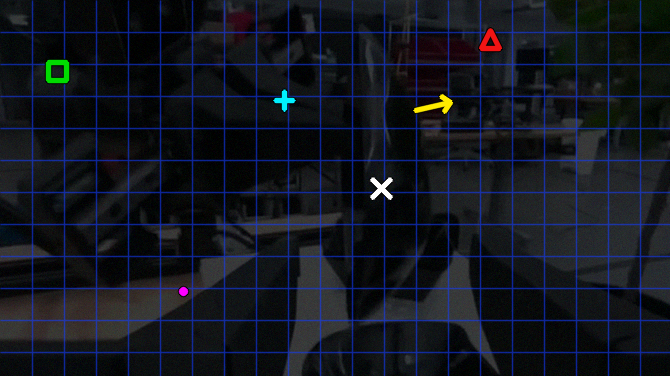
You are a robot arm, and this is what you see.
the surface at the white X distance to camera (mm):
138
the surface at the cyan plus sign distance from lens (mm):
188
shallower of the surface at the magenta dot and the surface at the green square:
surface at the green square
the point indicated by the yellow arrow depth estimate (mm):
4632
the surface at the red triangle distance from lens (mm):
4958
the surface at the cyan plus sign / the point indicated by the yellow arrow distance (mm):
4697
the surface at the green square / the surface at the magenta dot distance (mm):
406
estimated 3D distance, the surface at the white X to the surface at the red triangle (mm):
5407
